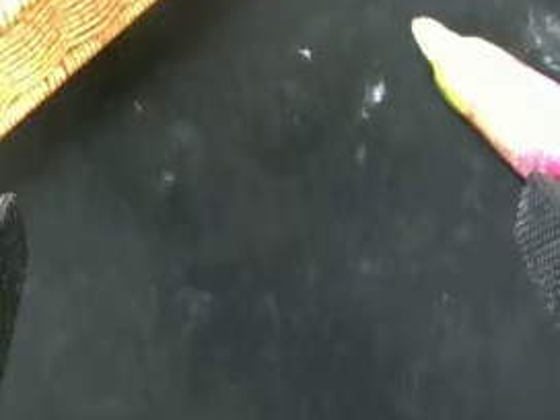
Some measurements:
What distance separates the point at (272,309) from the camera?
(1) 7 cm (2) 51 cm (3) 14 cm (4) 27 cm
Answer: 4
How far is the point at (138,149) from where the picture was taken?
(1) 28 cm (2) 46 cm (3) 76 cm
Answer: 1
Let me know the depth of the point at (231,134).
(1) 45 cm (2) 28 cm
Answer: 2
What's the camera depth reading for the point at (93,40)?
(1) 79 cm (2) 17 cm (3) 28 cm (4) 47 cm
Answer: 3
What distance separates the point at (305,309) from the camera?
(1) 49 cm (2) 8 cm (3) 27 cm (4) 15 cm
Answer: 3
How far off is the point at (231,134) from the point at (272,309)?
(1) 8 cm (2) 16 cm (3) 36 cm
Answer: 1
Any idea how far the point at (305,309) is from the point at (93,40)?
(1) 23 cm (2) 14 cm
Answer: 2
